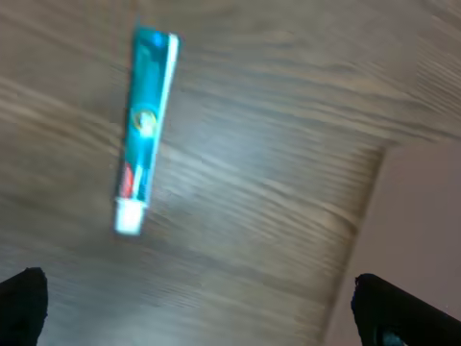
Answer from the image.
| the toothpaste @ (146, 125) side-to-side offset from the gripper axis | Left by 39 mm. |
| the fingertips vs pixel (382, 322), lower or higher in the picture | Higher. |
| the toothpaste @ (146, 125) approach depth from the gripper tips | 142 mm. |
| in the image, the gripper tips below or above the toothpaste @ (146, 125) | Below. |
